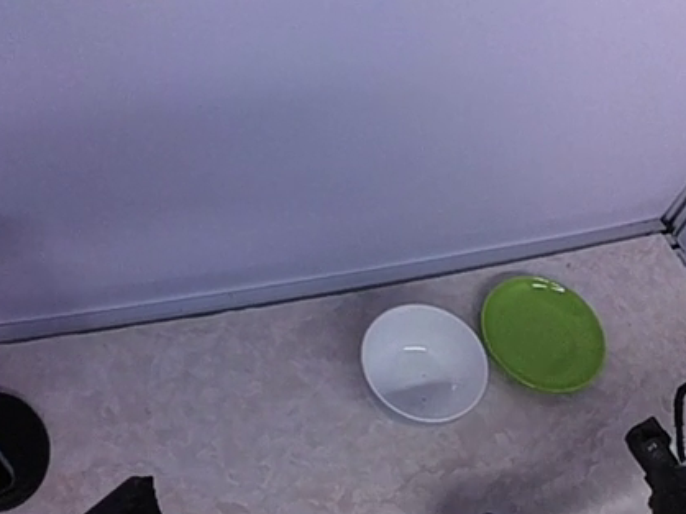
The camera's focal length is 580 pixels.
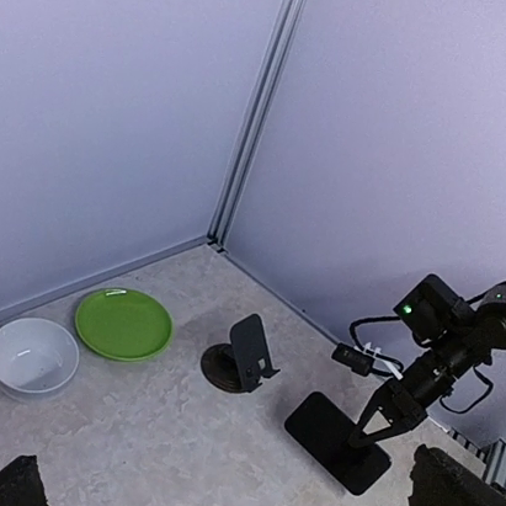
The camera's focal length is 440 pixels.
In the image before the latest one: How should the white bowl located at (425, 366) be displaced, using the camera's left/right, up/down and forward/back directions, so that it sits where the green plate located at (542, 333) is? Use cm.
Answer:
13.4 centimetres right; 1.6 centimetres up; 7.6 centimetres forward
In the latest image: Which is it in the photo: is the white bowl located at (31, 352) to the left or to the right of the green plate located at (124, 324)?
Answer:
Left
